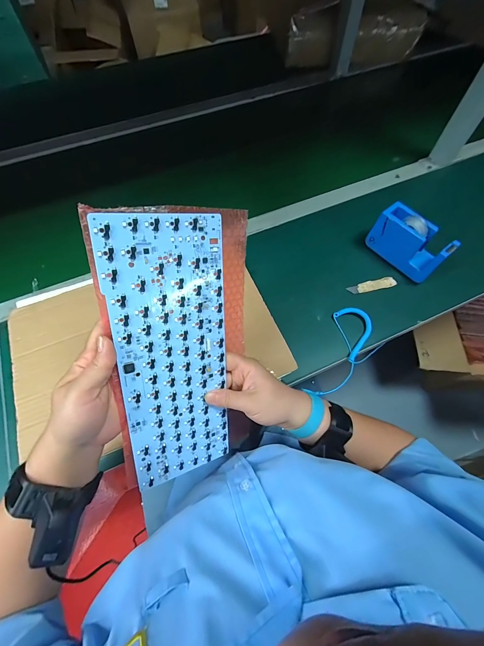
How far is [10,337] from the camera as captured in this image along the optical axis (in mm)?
462

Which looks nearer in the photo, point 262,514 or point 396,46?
point 262,514

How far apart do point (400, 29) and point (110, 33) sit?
5.737 ft

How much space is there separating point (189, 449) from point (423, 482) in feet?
0.830

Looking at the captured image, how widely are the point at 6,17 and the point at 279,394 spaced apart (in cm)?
255.0

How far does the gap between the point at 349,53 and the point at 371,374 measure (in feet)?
3.564

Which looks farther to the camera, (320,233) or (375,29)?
(375,29)

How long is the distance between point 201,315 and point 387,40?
1044 mm

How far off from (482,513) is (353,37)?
42.03 inches

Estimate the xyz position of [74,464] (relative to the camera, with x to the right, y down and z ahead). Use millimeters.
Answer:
(-163, 138, 274)

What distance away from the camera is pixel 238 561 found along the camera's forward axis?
0.218 metres

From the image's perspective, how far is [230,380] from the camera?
36.2cm

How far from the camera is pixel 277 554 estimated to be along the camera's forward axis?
0.216m

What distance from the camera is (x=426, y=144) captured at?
689mm

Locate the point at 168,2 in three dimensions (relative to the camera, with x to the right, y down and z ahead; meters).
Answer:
(-0.454, -1.981, 1.741)

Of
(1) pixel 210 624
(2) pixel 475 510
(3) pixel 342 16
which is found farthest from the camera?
(3) pixel 342 16

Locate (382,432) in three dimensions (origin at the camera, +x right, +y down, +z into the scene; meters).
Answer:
(0.195, 0.151, 0.389)

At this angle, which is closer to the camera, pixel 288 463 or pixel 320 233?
pixel 288 463

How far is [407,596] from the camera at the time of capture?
0.168 m

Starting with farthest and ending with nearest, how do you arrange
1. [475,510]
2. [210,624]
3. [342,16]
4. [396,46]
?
[396,46], [342,16], [475,510], [210,624]

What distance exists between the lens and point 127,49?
1.749m

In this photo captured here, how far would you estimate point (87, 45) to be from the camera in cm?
158.6

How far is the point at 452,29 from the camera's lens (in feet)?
3.024
